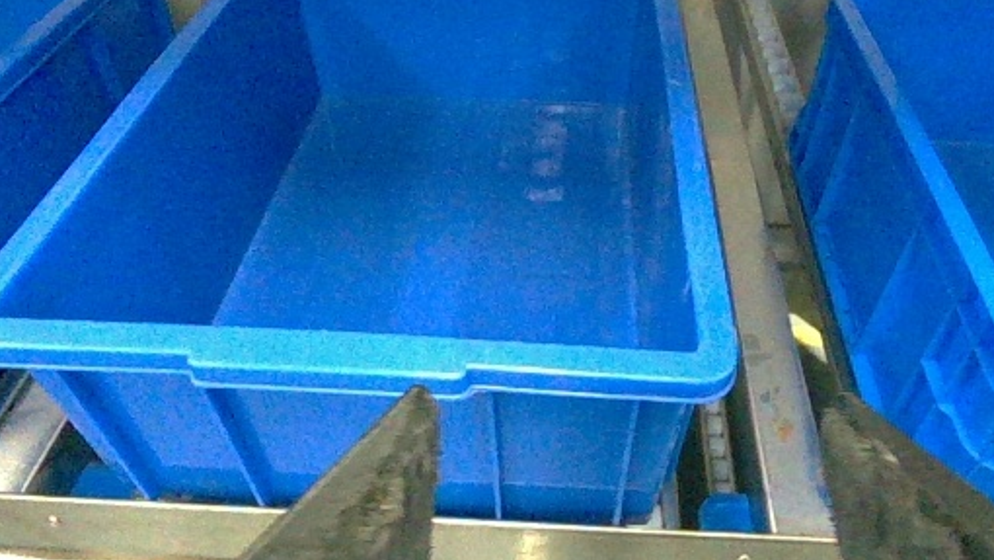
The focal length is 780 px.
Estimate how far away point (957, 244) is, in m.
0.389
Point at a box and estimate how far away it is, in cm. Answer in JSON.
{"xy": [458, 233], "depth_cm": 62.8}
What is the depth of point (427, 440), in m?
0.091
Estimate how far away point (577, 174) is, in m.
0.691
